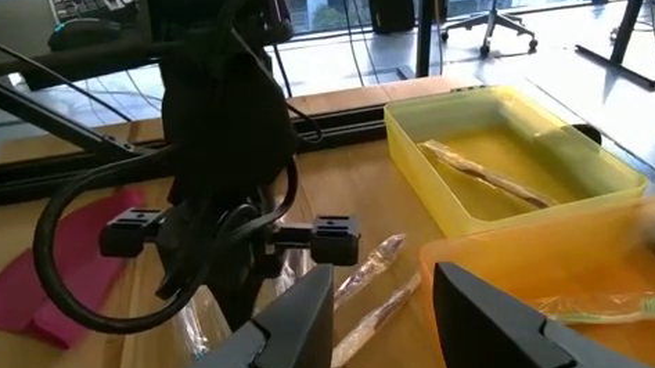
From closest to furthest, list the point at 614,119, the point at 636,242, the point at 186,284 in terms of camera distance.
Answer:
the point at 186,284
the point at 636,242
the point at 614,119

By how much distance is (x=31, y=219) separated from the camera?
0.53 m

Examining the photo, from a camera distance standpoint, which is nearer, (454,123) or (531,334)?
(531,334)

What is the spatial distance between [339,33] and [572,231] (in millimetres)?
3406

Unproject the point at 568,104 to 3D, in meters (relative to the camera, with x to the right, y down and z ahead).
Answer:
(1.373, -0.453, 2.500)

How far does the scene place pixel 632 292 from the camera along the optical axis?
0.38m

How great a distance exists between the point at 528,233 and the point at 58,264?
44.9cm

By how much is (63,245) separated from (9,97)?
6.76 inches

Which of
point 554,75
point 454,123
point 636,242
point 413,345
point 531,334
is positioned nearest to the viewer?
point 531,334

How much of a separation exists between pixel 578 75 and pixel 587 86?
173mm

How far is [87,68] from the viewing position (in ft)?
2.72

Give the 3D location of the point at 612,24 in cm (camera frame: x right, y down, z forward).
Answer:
(223.9, -125.5, 343.6)

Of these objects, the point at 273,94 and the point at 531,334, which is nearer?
the point at 531,334

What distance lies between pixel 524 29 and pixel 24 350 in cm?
357.9

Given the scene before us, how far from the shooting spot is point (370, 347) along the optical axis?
355mm

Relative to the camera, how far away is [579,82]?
107.32 inches

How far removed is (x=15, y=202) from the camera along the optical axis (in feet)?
1.82

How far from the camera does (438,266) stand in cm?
10.2

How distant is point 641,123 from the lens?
227.1cm

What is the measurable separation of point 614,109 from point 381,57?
149.1 centimetres

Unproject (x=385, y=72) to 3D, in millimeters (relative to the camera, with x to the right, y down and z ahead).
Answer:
(379, -718, 2913)

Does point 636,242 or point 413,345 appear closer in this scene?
point 413,345

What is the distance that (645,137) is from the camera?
2158mm
